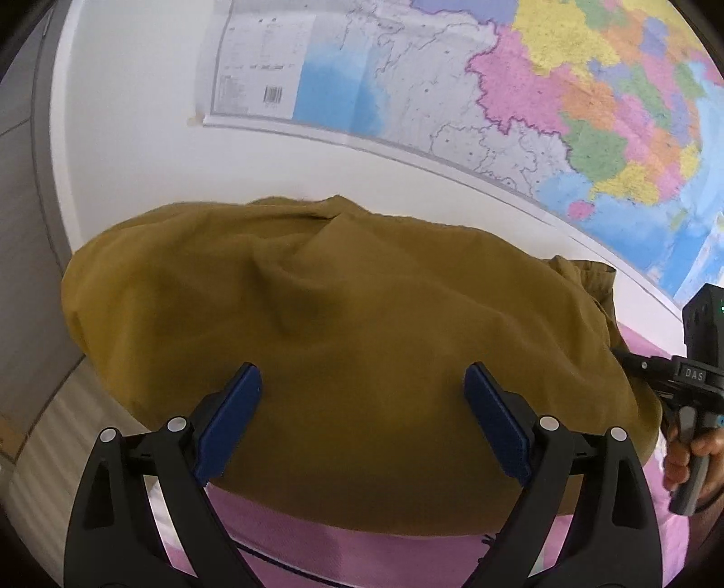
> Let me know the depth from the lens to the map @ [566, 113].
About 187 millimeters from the camera.
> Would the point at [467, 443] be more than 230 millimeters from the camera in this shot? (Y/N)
N.
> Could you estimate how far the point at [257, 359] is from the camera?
Somewhere near 121 millimeters.
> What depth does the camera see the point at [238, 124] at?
305 millimeters.
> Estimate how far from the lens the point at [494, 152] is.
Somewhere near 248 millimeters.
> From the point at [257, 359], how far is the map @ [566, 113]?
Around 352 millimeters.
